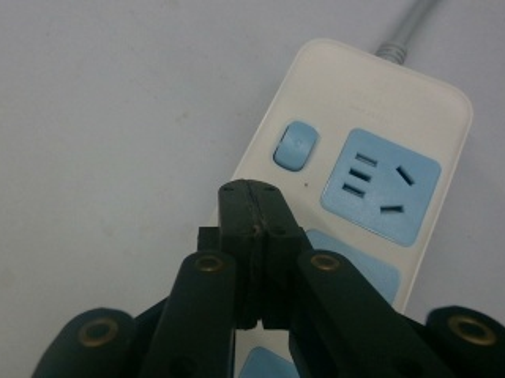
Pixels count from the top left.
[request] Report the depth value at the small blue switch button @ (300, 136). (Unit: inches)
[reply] 4.9 inches
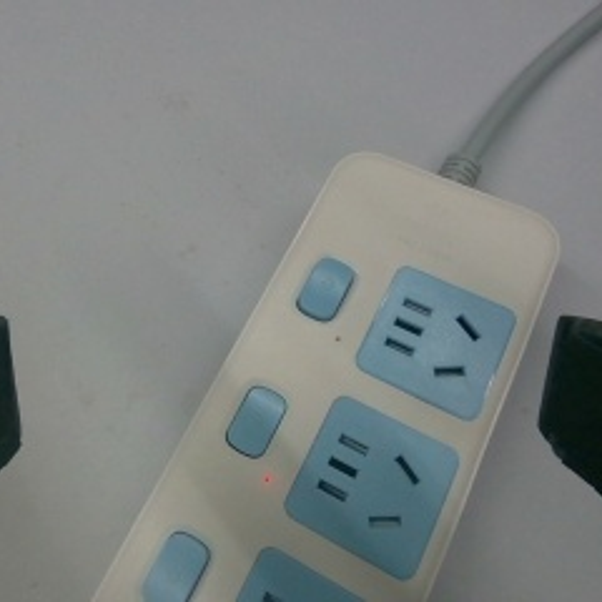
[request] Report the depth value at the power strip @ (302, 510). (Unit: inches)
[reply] 5.3 inches
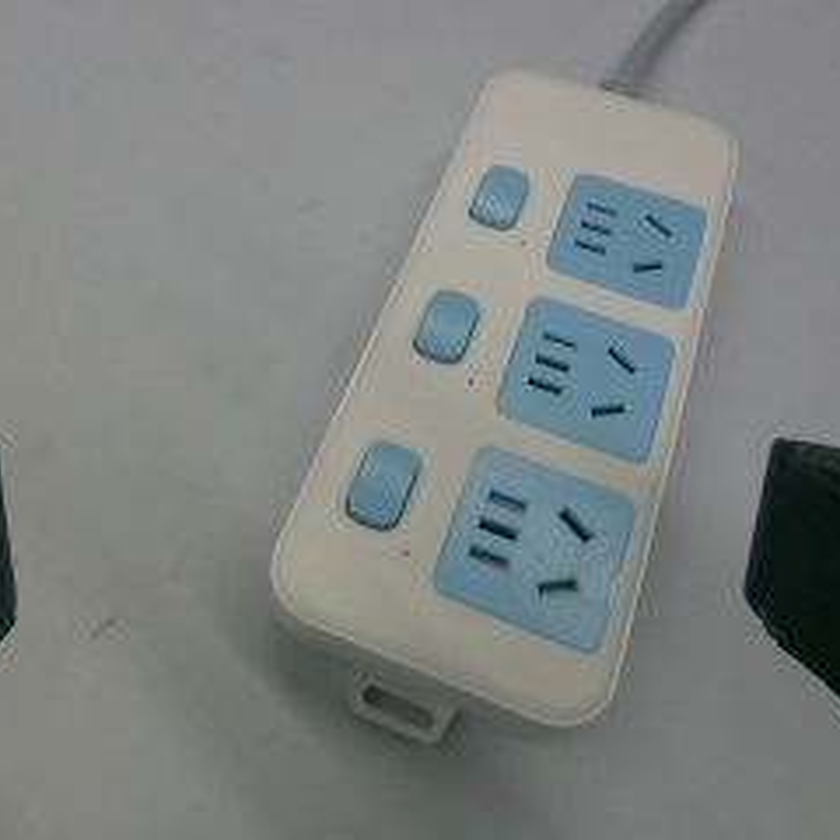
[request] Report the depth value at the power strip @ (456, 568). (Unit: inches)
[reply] 5.9 inches
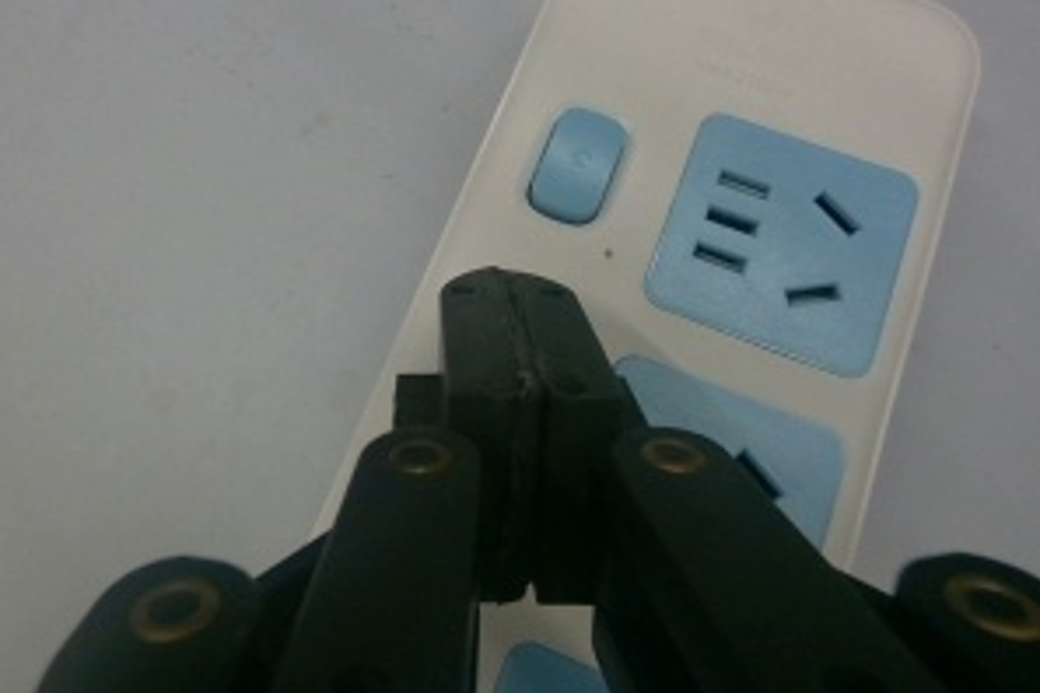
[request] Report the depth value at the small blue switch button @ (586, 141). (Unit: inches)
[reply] 4.6 inches
